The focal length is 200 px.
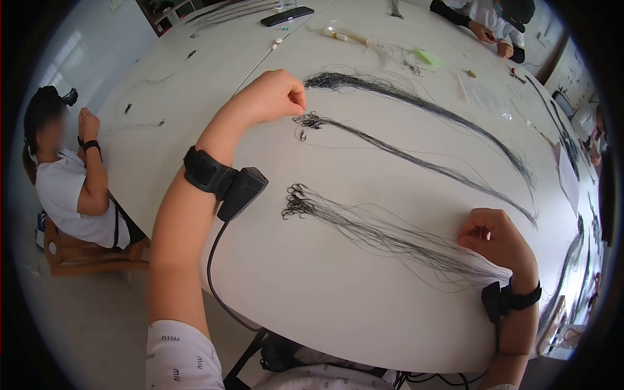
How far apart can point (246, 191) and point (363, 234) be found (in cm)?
14.9

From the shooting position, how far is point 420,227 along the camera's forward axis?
234mm

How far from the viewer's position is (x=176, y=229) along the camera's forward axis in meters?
0.187

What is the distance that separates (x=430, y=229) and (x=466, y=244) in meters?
0.059

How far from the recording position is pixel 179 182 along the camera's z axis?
0.608ft

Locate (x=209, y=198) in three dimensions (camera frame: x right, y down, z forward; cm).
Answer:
(-11.9, 0.3, 20.9)

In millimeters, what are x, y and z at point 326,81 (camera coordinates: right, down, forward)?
(27, -206, 314)

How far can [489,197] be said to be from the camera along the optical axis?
230 millimetres

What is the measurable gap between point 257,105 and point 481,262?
1.224ft

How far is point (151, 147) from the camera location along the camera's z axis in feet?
1.056

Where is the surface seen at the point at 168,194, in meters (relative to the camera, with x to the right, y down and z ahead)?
(-0.166, -0.002, 0.186)

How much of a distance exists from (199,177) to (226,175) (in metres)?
0.033

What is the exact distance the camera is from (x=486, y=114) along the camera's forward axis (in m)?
0.266

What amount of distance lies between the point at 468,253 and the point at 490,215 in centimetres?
7.2

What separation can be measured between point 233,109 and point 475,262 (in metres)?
0.375

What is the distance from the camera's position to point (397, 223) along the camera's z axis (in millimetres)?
240

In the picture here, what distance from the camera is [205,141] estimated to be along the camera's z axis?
0.179 meters

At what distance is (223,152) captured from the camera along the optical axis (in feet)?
0.630
